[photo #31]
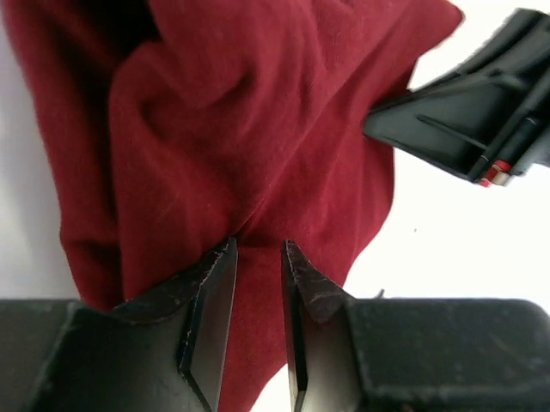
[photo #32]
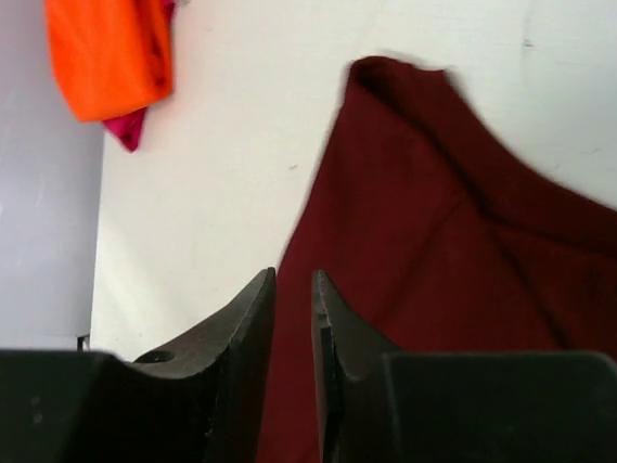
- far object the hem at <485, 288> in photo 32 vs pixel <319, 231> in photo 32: pixel <319, 231> in photo 32
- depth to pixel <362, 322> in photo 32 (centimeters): 9.5
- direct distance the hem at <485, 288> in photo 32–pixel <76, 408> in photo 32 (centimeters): 19.1
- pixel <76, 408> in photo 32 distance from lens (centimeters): 3.0
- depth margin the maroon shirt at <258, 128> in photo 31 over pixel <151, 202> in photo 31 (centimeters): 2.6
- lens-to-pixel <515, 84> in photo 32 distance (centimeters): 18.2
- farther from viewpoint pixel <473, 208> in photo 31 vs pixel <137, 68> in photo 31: pixel <473, 208> in photo 31
